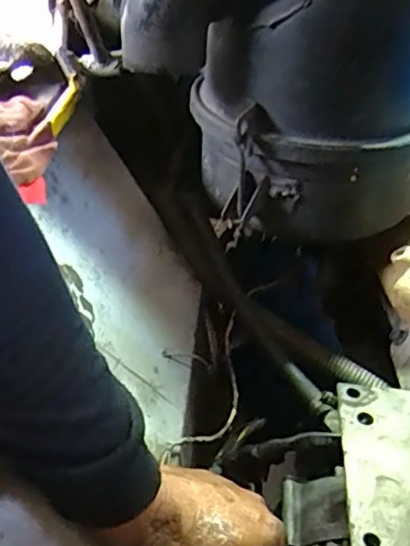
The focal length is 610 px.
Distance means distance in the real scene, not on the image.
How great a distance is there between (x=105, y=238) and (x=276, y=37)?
0.674ft

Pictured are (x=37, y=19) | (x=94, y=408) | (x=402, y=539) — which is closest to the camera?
(x=94, y=408)

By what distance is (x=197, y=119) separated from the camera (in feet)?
1.734

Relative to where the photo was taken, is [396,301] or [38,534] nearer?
[38,534]

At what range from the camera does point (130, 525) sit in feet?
1.054

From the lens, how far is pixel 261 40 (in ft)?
1.471

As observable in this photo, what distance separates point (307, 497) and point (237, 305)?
199mm

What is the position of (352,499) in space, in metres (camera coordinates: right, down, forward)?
(0.086, 0.133, 0.357)

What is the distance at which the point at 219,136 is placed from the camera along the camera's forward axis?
1.674 ft

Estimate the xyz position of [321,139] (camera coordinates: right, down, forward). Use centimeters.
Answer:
(8.6, -10.0, 46.7)

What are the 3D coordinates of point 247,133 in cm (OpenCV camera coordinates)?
(3.1, -10.5, 47.0)

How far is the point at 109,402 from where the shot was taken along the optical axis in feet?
1.022

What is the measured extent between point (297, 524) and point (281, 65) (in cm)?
33.5

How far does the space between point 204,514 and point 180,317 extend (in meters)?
0.229

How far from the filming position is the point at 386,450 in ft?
1.272

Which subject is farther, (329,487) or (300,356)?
(300,356)

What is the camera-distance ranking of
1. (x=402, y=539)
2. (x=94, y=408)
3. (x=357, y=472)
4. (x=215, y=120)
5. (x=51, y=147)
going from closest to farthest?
1. (x=94, y=408)
2. (x=402, y=539)
3. (x=357, y=472)
4. (x=51, y=147)
5. (x=215, y=120)

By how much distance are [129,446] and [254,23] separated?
30.6 centimetres

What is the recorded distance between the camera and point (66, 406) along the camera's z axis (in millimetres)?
294

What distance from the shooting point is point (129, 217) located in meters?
0.564

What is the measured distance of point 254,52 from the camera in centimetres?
45.5

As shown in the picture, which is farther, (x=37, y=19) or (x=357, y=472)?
(x=37, y=19)

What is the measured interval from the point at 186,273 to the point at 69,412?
0.316 m
